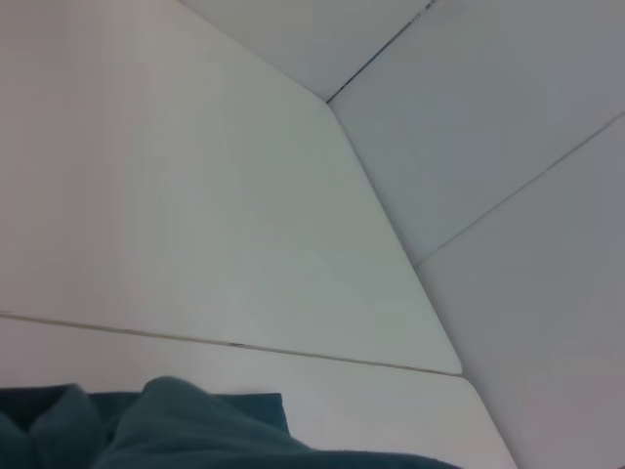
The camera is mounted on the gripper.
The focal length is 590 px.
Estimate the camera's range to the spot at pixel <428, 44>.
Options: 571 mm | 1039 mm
1039 mm

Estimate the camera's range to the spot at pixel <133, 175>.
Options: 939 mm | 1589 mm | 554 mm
554 mm

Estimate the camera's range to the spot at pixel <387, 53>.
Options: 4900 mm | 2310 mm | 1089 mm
1089 mm

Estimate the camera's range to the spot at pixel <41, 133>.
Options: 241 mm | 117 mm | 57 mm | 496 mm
496 mm

